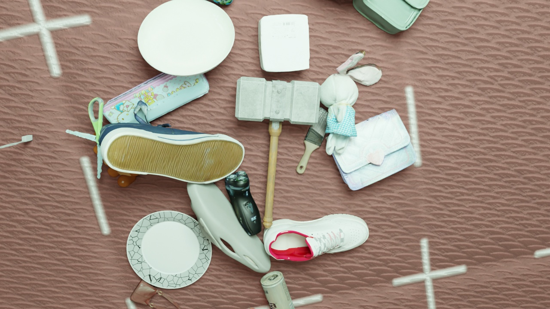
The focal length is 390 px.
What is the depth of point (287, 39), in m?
0.754
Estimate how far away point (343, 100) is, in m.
0.751
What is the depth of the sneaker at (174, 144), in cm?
78.2
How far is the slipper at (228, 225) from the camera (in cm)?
85.1
